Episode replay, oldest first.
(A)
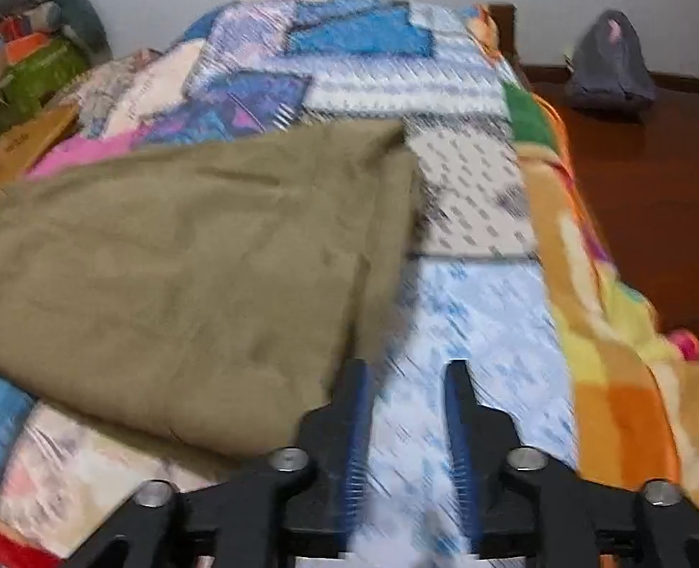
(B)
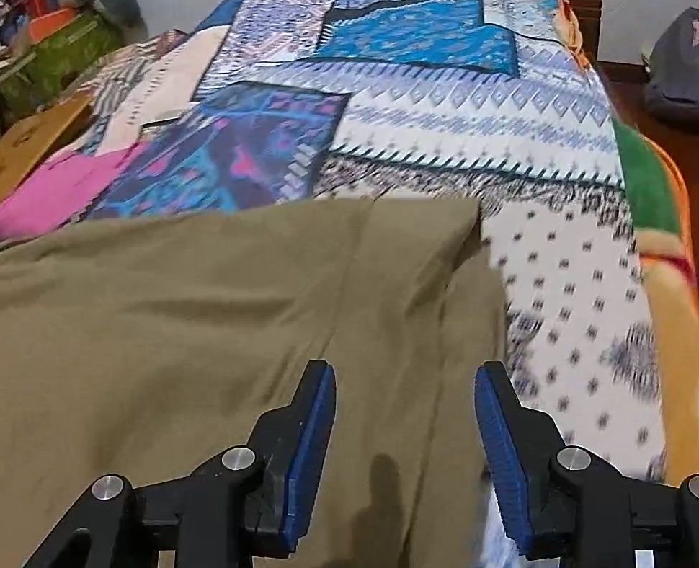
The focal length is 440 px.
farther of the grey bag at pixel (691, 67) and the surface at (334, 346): The grey bag at pixel (691, 67)
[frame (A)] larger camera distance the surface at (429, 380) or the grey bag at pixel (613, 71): The grey bag at pixel (613, 71)
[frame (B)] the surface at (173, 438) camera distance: 167 millimeters
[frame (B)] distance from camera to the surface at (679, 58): 972 millimeters
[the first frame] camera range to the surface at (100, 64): 1623 millimeters
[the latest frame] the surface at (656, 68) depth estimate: 1069 millimeters
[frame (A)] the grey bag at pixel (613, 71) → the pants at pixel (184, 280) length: 1568 millimeters
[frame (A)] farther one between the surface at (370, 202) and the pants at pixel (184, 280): The surface at (370, 202)
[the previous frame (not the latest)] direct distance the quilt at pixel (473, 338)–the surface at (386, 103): 319 millimeters
